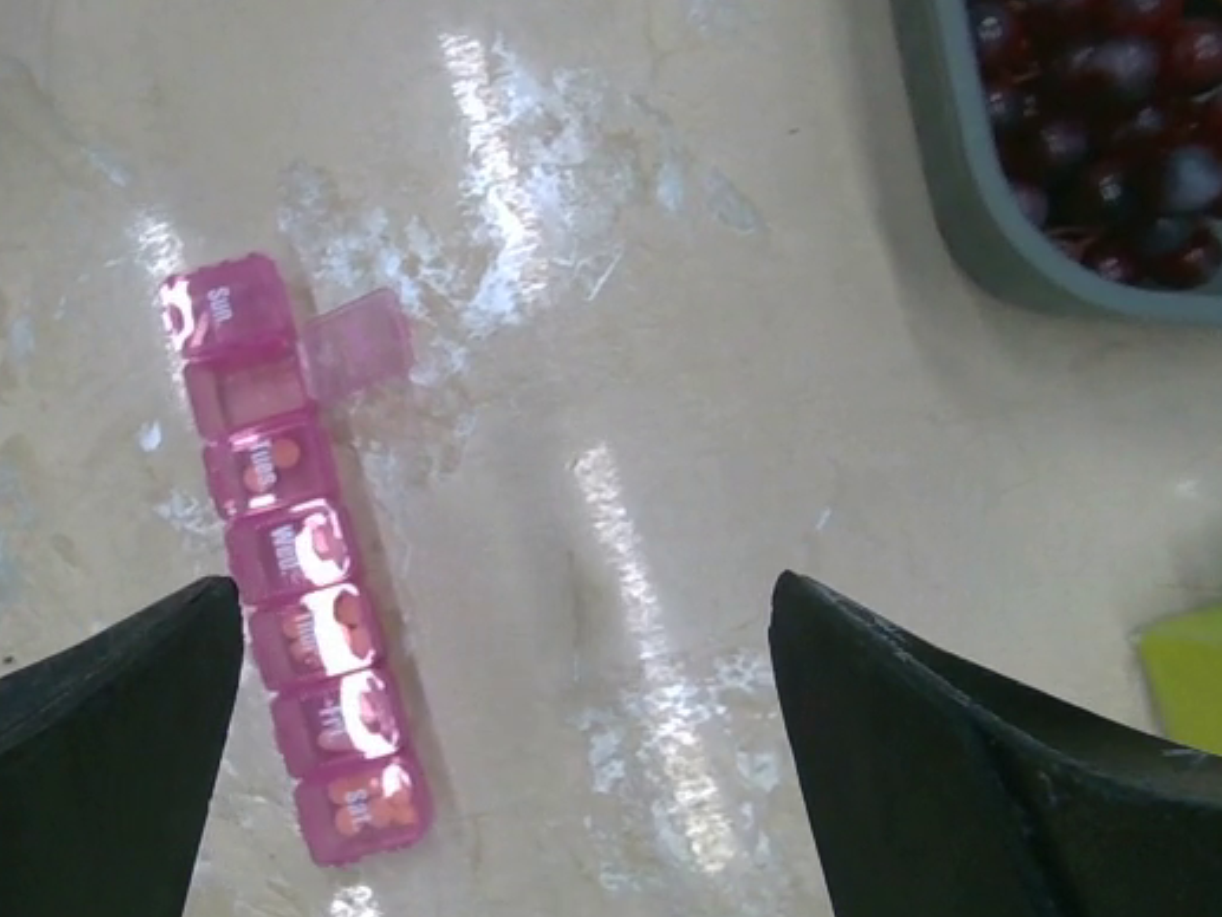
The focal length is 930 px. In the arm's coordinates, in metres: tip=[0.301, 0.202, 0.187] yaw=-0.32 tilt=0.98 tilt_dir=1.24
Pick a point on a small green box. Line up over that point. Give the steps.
Small green box: at (1194, 653)
Spot straight below the gripper: (500, 590)
Offset right in the image ≈ 0.220 m
Offset up in the image ≈ -0.019 m
Image right, in the arm's axes = (cos(yaw), sin(yaw)) = (cos(-0.32), sin(-0.32)) = (0.949, -0.315)
Image up, in the arm's axes = (-sin(yaw), cos(yaw)) = (0.315, 0.949)
Move = offset right * image right + offset up * image up = 0.220 * (0.949, -0.315) + (-0.019) * (0.315, 0.949) = (0.203, -0.087) m
New position = tip + move = (0.301, 0.202) + (0.203, -0.087) = (0.504, 0.115) m
Distance to move = sqrt(0.203^2 + (-0.087)^2) = 0.221 m
Lined up already (within 0.02 m)? 0.221 >= 0.02, so no
